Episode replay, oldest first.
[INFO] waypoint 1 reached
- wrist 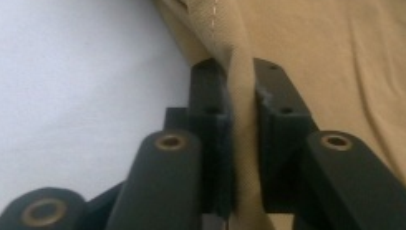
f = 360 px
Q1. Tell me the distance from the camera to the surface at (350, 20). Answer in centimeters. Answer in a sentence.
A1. Looking through the camera, the surface at (350, 20) is about 13.0 centimetres away.

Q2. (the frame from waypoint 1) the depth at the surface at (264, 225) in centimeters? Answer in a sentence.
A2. Measured from the camera, the surface at (264, 225) is 9.1 centimetres away.

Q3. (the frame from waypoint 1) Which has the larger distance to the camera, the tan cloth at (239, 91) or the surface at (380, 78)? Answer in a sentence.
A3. Of the tan cloth at (239, 91) and the surface at (380, 78), the one farther from the camera is the surface at (380, 78).

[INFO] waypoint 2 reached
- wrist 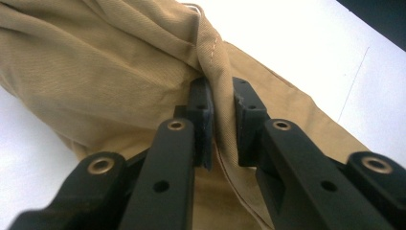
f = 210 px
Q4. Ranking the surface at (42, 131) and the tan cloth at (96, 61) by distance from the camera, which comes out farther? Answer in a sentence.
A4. Between the surface at (42, 131) and the tan cloth at (96, 61), the object deeper in the scene is the surface at (42, 131).

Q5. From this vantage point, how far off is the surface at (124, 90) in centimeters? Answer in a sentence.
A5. The camera sees the surface at (124, 90) at a depth of 10.6 centimetres.

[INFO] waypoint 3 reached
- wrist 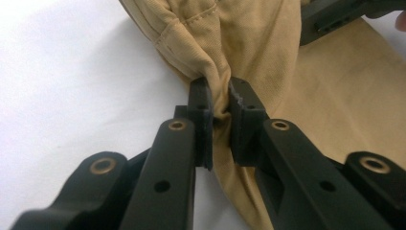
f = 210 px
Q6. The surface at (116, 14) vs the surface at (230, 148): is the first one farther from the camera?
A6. Yes

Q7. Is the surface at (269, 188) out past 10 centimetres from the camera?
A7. No

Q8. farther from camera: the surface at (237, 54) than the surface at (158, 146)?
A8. Yes

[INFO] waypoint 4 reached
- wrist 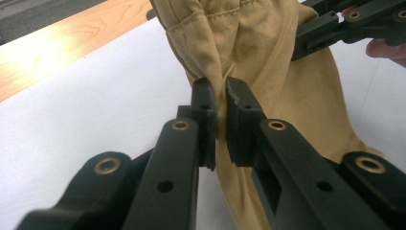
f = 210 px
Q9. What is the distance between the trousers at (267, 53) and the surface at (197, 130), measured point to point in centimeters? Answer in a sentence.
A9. In the real scene, the trousers at (267, 53) and the surface at (197, 130) are separated by 6.4 centimetres, point to point.

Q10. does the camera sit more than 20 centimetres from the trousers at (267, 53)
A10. No

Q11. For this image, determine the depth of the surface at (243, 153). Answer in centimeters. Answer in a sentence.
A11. Relative to the camera, the surface at (243, 153) sits at a depth of 8.7 centimetres.

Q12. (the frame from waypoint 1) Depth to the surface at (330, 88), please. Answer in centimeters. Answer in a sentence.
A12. The camera is separated from the surface at (330, 88) by 11.8 centimetres.

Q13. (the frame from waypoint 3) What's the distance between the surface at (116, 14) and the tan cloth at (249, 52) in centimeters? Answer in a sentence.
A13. In the real scene, the surface at (116, 14) and the tan cloth at (249, 52) are separated by 8.6 centimetres, point to point.

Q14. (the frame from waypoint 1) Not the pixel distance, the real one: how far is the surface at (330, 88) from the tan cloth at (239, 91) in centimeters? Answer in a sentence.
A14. distance from the surface at (330, 88) to the tan cloth at (239, 91) is roughly 3.9 centimetres

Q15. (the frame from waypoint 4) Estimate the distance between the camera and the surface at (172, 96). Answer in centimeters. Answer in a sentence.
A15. The surface at (172, 96) lies at roughly 22.8 centimetres from the camera.

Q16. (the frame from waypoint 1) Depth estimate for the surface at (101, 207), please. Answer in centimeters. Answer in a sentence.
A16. By my estimate, the surface at (101, 207) is 7.0 centimetres from the camera.

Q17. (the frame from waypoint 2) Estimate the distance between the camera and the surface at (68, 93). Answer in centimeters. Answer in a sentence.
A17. The picture puts the surface at (68, 93) at a depth of 9.8 centimetres.

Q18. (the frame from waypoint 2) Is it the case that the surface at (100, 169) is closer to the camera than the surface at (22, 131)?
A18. Yes

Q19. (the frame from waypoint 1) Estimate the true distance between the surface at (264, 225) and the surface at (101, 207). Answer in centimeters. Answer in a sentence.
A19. In the real scene, the surface at (264, 225) and the surface at (101, 207) are separated by 4.2 centimetres, point to point.

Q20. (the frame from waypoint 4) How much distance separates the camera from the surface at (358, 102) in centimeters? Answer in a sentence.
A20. The distance from the camera to the surface at (358, 102) comes out to 27.3 centimetres.

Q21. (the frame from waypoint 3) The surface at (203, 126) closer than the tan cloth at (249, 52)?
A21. Yes

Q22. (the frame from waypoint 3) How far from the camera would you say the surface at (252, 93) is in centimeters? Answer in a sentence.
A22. The distance between the lens and the surface at (252, 93) is 8.6 centimetres.

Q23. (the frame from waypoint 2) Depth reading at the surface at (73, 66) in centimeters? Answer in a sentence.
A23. The z-distance from the camera to the surface at (73, 66) is 10.0 centimetres.

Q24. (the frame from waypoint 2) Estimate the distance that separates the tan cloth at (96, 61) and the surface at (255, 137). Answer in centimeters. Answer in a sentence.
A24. In the real scene, the tan cloth at (96, 61) and the surface at (255, 137) are separated by 8.4 centimetres, point to point.

